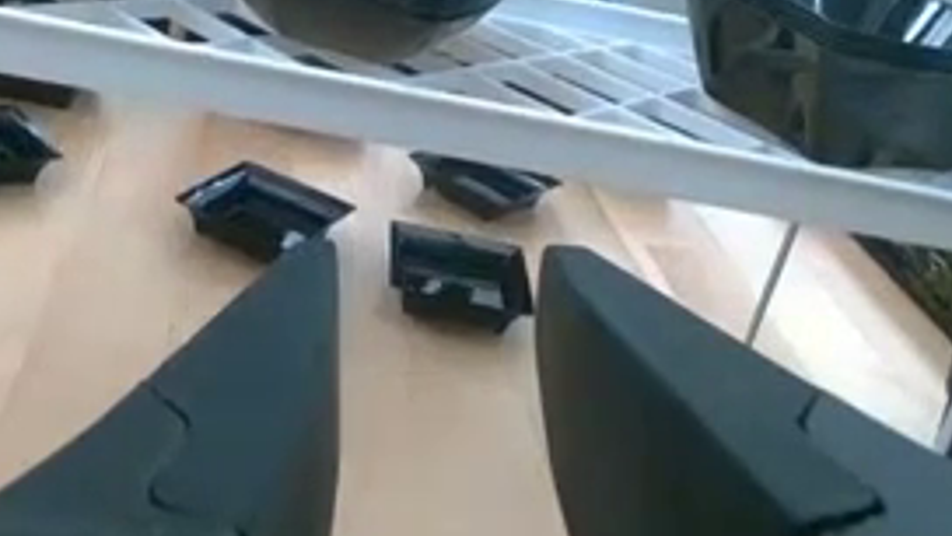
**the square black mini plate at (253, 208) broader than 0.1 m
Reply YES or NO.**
NO

